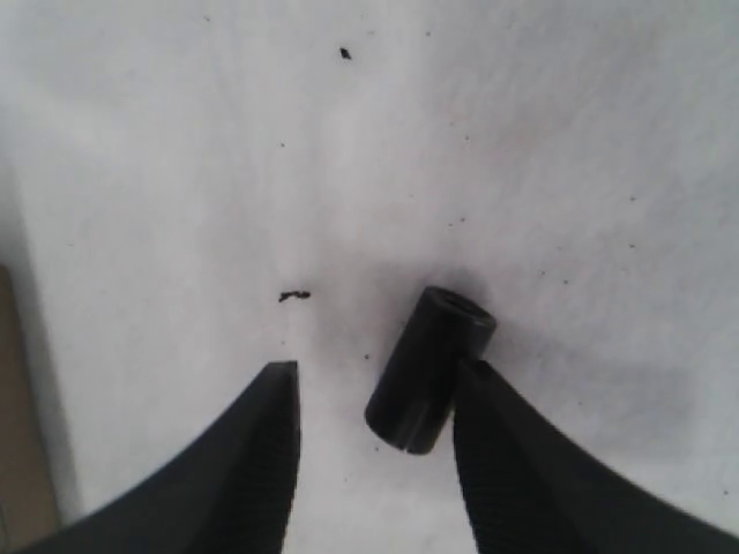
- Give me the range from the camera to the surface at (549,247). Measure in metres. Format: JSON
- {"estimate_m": 0.127}
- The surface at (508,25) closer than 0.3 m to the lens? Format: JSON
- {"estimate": true}
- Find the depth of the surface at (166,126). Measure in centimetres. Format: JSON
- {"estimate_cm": 14.4}
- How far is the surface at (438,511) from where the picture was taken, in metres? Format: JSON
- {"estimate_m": 0.139}
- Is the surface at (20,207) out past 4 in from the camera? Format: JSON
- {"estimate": true}
